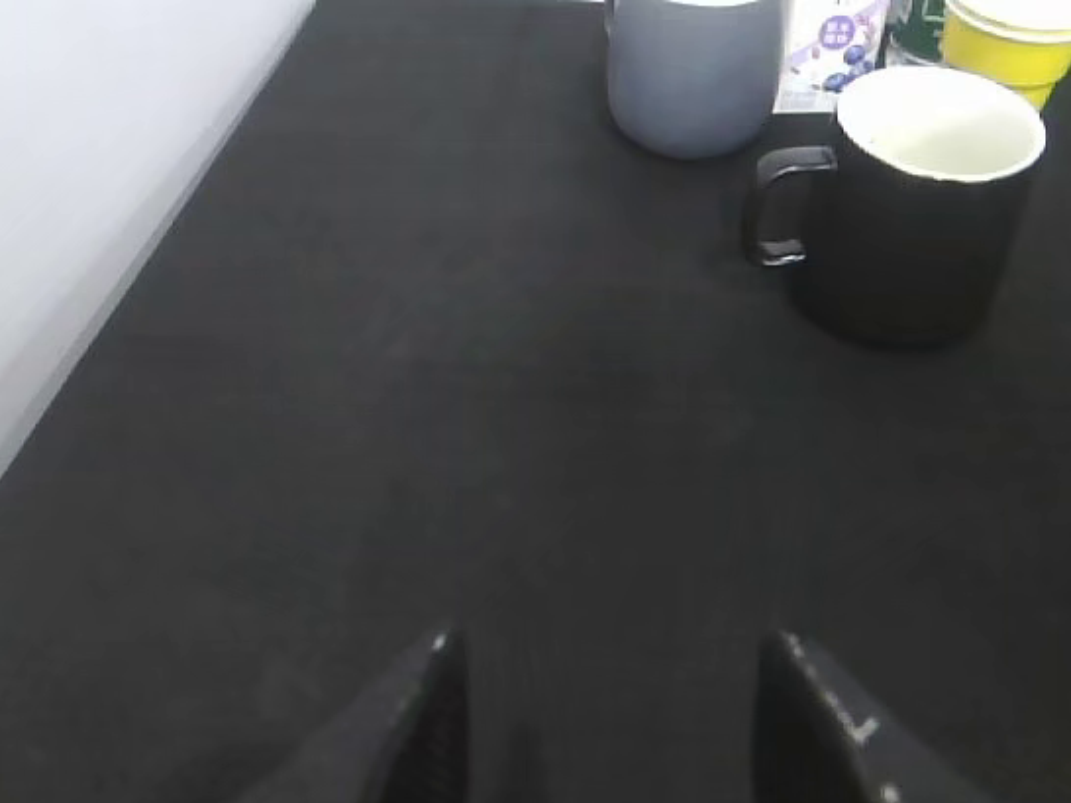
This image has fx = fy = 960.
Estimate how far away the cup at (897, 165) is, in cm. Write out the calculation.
Actual size: about 11.4 cm
Edges: (841, 333), (931, 67)
Size in pixels = sqrt((931 - 841)^2 + (333 - 67)^2) = 281 px
Distance from the camera = focal length * actual size / size in pixels = 960 * 11.4 / 281 = 38.9 cm
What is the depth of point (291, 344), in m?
0.411
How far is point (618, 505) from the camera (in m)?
0.358
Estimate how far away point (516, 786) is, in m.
0.288
